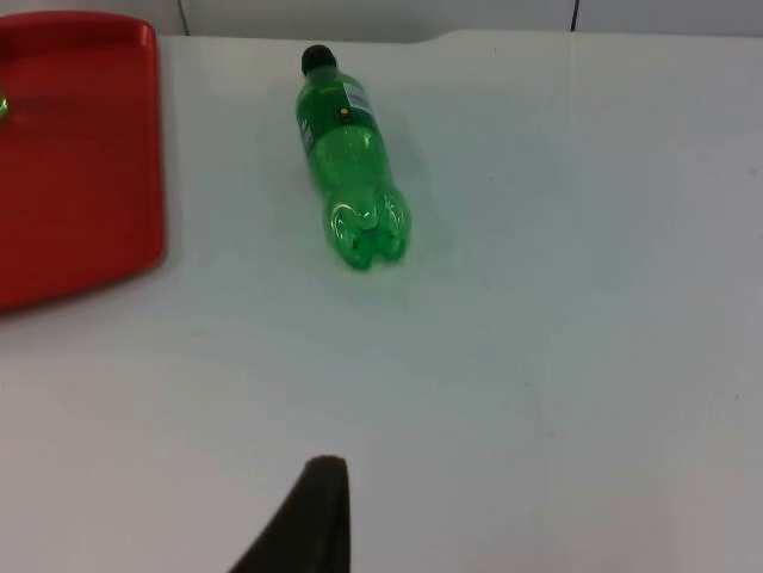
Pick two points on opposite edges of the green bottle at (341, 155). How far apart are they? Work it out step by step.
True size ≈ 5.8 cm
Opposite edges: (308, 165), (383, 145)
Size in the image = sqrt((383 - 308)^2 + (165 - 145)^2) = 78 px
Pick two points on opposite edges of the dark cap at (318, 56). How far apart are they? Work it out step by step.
True size ≈ 2.7 cm
Opposite edges: (302, 62), (331, 53)
Size in the image = sqrt((331 - 302)^2 + (62 - 53)^2) = 30 px
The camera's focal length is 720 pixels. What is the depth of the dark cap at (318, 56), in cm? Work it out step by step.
Depth = focal length * true size / size in the image = 720 * 2.7 / 30 = 64.8 cm
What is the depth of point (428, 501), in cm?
40.3
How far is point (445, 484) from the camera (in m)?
0.41
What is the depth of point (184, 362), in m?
0.47
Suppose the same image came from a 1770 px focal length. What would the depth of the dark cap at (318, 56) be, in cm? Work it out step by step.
Depth = focal length * true size / size in the image = 1770 * 2.7 / 30 = 159.3 cm
